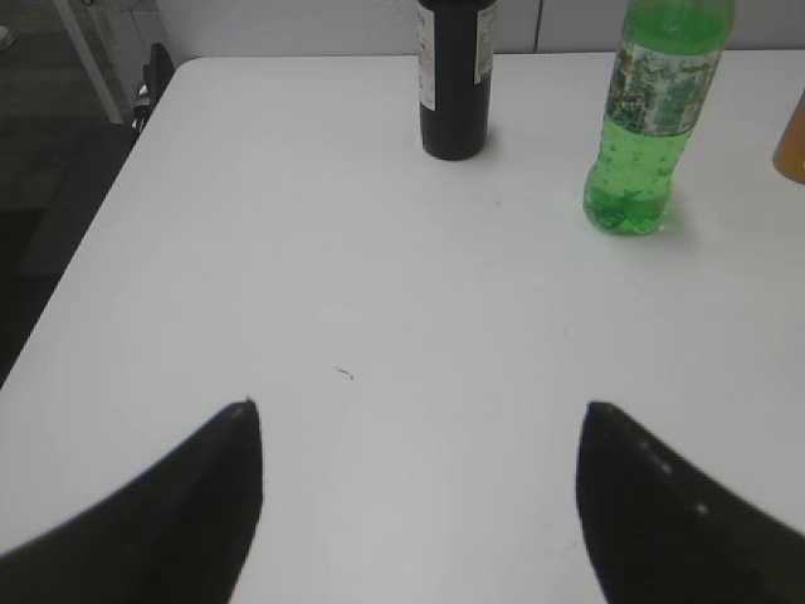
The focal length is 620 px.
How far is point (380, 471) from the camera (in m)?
0.333
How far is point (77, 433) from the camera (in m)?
0.347
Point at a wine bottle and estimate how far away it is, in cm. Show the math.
Location: (455, 76)
Edge pixels: (418, 80), (489, 80)
Span in pixels = 489 - 418 = 71 px
Physical span: about 5.5 cm
Depth = focal length * physical span / span in pixels = 620 * 5.5 / 71 = 48.0 cm
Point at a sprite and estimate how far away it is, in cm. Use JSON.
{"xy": [648, 120], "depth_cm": 38.4}
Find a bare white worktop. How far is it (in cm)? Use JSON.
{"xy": [379, 316], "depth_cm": 40.3}
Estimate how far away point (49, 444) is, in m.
0.343
